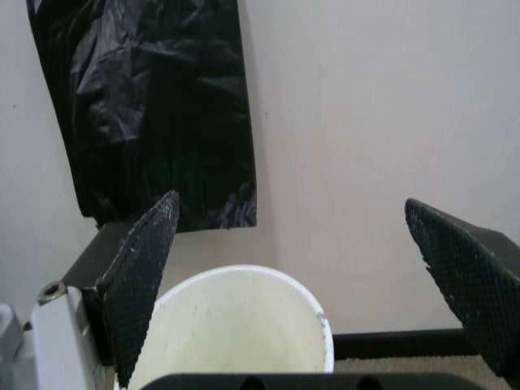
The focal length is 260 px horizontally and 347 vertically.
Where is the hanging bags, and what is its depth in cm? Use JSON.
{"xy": [147, 105], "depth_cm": 43.4}
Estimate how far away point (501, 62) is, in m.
0.440
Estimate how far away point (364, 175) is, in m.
0.505
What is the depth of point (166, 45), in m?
0.399
